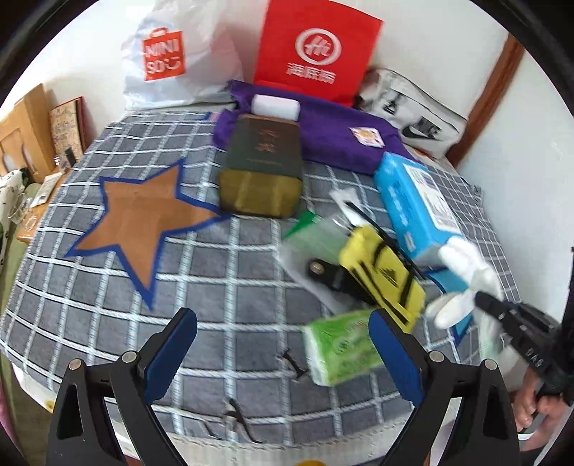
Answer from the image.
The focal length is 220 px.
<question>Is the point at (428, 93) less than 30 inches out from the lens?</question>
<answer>yes</answer>
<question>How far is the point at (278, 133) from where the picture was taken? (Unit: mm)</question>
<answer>I'd estimate 224 millimeters.</answer>
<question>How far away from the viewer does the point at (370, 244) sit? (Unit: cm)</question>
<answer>Estimated at 20.3 centimeters.</answer>
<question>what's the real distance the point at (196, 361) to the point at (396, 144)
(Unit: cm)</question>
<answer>Roughly 48.7 centimeters.</answer>
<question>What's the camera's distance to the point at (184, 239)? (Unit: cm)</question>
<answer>I'd estimate 20.0 centimeters.</answer>
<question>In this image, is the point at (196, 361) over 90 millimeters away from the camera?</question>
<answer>yes</answer>
